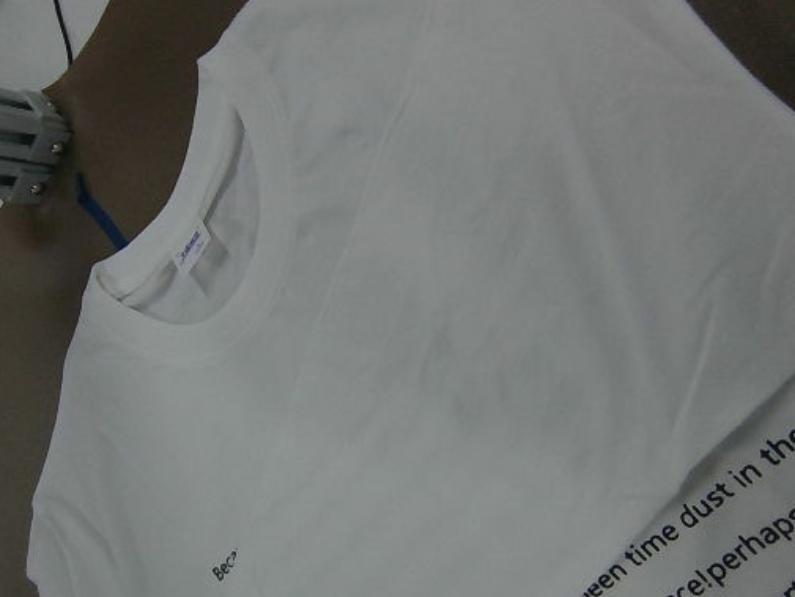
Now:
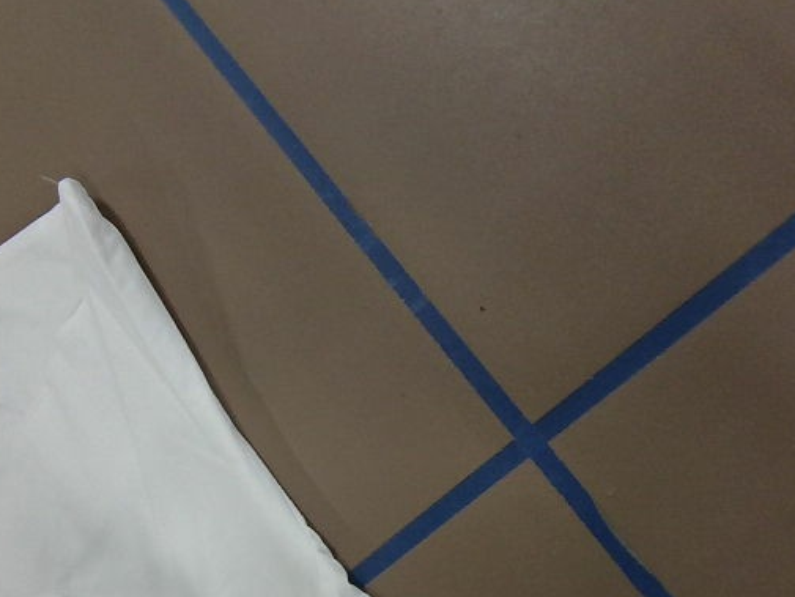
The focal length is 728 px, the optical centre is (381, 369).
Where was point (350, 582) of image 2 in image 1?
out of view
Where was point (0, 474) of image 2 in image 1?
[347, 218]
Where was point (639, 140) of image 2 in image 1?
out of view
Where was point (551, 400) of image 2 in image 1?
out of view
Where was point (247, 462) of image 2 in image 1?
[757, 88]
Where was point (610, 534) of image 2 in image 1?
out of view
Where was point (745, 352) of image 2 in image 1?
out of view
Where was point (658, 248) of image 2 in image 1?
out of view
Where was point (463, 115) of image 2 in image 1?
out of view
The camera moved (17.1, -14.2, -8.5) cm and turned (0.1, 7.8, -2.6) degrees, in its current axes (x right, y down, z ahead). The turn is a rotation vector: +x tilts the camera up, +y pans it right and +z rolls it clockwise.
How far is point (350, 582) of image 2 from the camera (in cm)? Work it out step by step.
Same point in image 1: out of view, so can't triangulate
Depth: about 35.5 cm
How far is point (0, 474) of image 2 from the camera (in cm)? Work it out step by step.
Same point in image 1: (347, 218)
Lens distortion: small
Without the rotation = (347, 218) rotated by (-0.1, -7.8, 2.6) degrees = (254, 213)
Shift in y = 213 - 474 = -261 px
Pixels from centre = 213 - 369 = -156 px
Depth = (focal length * move down - pixels from centre * move ahead) / shift = (728 * (-14.2) - (-156) * (-8.5)) / (-261) = (-10337.6 - 1326) / (-261) = -11663.6 / (-261) = 44.7 cm
